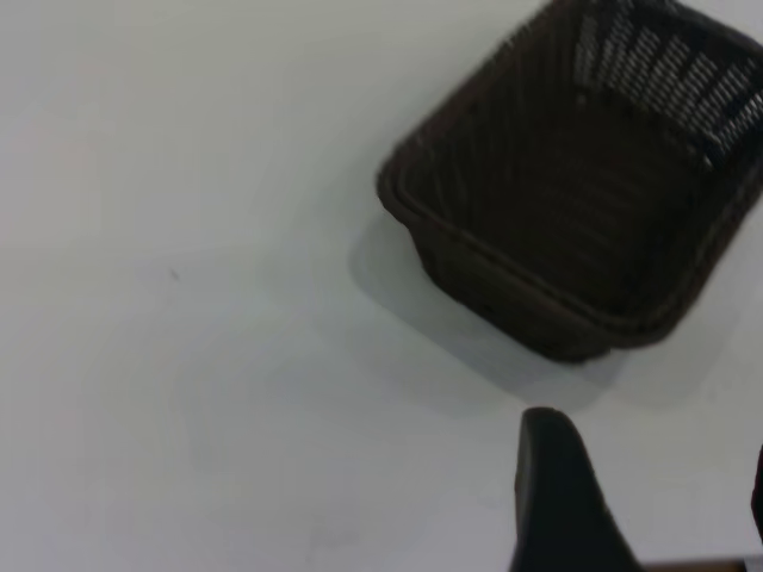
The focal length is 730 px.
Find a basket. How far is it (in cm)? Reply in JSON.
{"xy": [574, 196], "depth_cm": 54.8}
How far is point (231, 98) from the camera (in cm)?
58.6
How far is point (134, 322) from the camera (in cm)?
47.6
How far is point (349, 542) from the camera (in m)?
0.42
